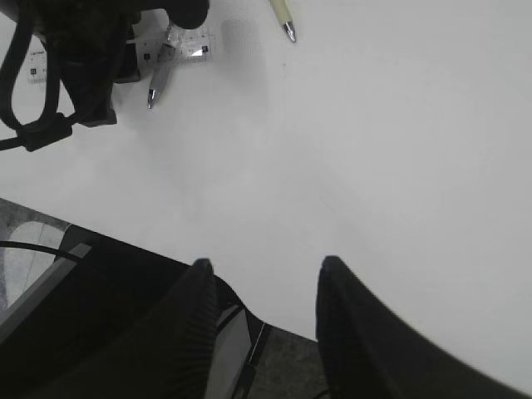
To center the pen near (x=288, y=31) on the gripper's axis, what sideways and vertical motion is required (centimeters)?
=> 2.7 cm to the right and 4.8 cm up
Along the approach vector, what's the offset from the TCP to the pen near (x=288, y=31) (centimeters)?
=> ~26.6 cm
